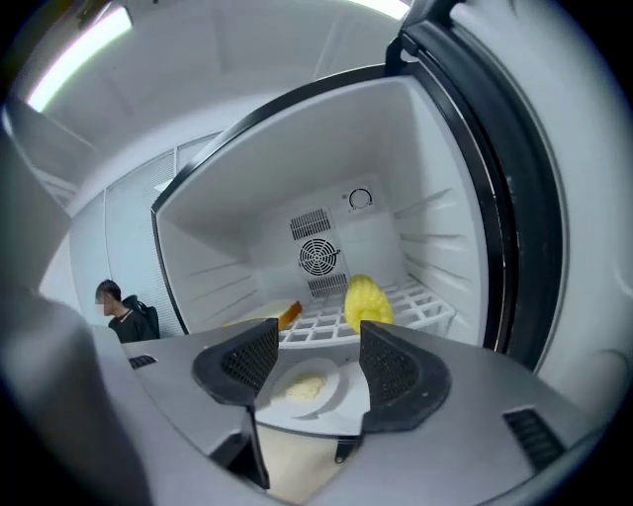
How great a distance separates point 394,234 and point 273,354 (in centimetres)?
28.2

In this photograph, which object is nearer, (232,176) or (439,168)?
(439,168)

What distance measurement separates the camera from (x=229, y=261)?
0.977 feet

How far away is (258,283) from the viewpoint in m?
0.360

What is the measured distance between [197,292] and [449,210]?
352 mm

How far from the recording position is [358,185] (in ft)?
0.927

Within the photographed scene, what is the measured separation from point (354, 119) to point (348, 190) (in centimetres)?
17.4

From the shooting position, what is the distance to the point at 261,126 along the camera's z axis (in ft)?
0.347

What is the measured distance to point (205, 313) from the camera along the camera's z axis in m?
0.209

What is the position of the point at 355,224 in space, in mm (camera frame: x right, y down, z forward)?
(78, -51, 296)

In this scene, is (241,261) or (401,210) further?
(241,261)

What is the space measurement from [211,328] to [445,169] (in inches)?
14.56

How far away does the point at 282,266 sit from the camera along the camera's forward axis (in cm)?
34.8

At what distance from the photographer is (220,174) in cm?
14.5

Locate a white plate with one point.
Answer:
(305, 386)

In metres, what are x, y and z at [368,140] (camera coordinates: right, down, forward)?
(0.063, -0.136, 0.156)

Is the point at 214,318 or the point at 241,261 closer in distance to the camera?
the point at 214,318

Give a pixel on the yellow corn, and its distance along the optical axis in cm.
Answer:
[366,300], 13.4 cm

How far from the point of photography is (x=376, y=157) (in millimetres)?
204
